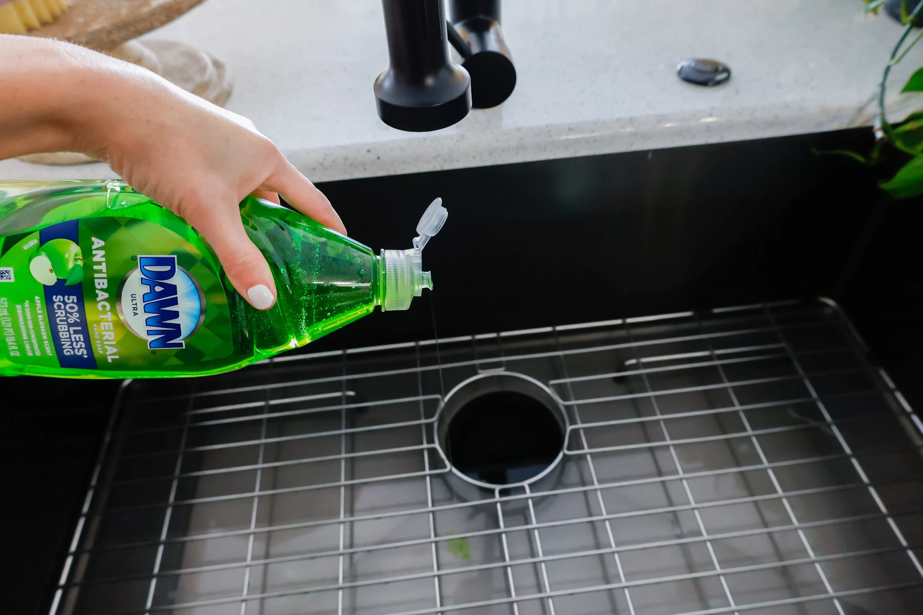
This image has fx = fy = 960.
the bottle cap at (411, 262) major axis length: 2 inches
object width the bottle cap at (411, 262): 1 inch
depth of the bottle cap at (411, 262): 16 inches
